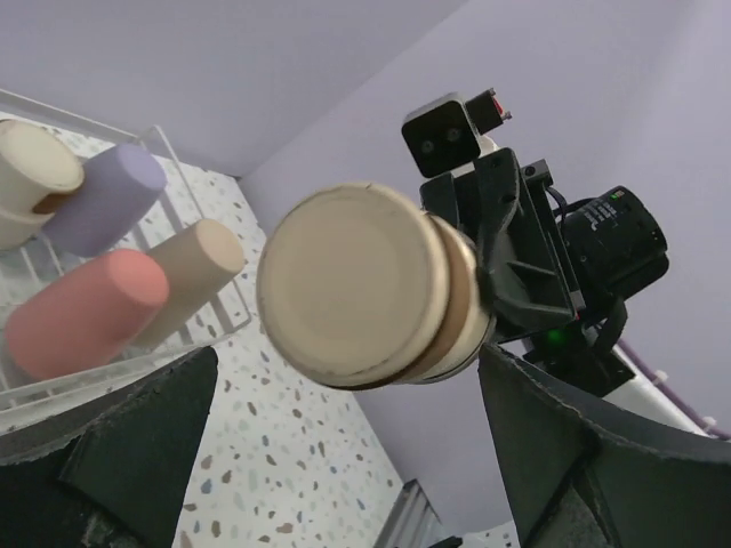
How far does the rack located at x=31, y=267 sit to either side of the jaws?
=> Left 32.2 cm.
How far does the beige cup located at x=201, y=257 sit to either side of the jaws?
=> Left 14.1 cm.
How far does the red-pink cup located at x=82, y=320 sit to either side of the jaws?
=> Left 20.2 cm.
